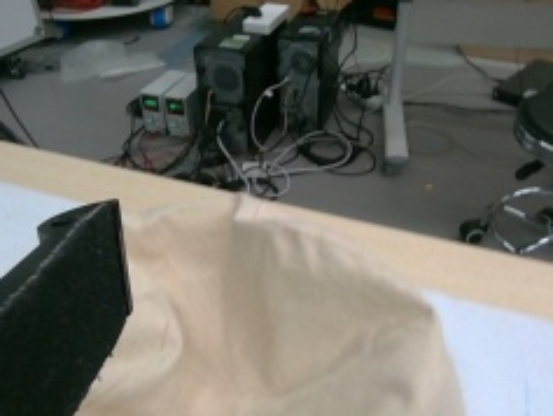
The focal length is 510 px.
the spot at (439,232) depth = 1.39 m.
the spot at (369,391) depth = 0.21 m.
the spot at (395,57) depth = 1.69 m.
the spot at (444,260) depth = 0.37 m.
